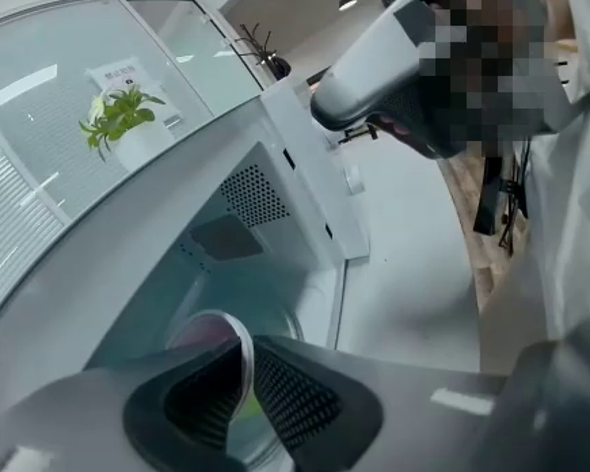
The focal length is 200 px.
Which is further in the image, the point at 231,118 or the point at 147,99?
the point at 147,99

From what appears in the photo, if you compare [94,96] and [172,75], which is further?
[172,75]

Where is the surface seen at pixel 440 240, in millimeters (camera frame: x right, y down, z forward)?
(206, 6, 272)

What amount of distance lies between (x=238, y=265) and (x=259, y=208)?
127 millimetres

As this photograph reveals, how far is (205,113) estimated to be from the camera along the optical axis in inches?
45.68

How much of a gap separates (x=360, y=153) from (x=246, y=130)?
1.678 feet

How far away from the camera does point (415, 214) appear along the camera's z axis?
0.33 metres

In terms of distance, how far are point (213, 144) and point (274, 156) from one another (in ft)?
0.24

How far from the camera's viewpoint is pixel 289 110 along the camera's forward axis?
0.18 metres

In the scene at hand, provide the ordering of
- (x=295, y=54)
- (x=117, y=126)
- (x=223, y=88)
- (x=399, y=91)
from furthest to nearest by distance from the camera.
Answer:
(x=295, y=54) → (x=223, y=88) → (x=117, y=126) → (x=399, y=91)

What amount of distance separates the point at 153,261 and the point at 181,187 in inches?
1.51

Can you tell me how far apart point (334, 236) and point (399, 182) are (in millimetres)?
236

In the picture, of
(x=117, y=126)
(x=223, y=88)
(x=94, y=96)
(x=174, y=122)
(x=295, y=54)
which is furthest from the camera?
(x=295, y=54)

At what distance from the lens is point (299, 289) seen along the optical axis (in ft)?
0.87

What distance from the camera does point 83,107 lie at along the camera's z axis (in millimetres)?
523

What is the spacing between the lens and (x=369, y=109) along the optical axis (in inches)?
3.82

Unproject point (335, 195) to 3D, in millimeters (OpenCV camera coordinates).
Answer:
(48, -46, 240)

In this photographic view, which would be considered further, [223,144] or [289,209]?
[289,209]

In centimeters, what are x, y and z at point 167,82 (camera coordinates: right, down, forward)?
(-73.5, -97.4, 92.4)

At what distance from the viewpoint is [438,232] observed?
282mm

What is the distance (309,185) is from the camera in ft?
0.75

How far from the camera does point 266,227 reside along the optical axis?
23.4 centimetres

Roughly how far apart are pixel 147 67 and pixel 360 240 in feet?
4.84
